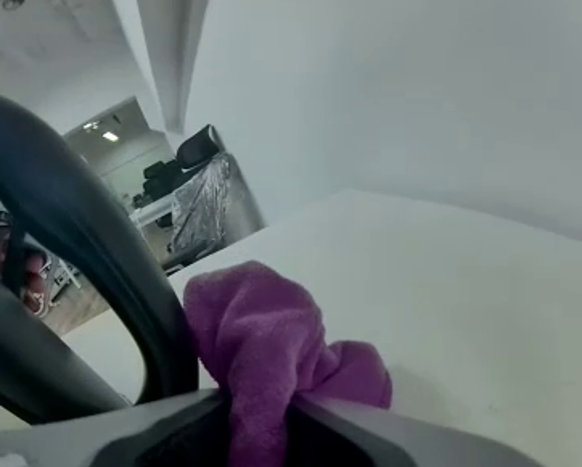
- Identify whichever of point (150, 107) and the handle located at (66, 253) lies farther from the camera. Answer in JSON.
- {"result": "point (150, 107)"}
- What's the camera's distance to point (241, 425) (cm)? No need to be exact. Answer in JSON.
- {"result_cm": 7}
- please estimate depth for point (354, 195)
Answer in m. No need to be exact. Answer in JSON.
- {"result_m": 0.41}
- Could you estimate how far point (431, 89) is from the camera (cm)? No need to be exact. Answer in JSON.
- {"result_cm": 23}
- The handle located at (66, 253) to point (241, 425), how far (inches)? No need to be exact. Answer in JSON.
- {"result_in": 4}
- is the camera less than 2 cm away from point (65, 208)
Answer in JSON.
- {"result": false}
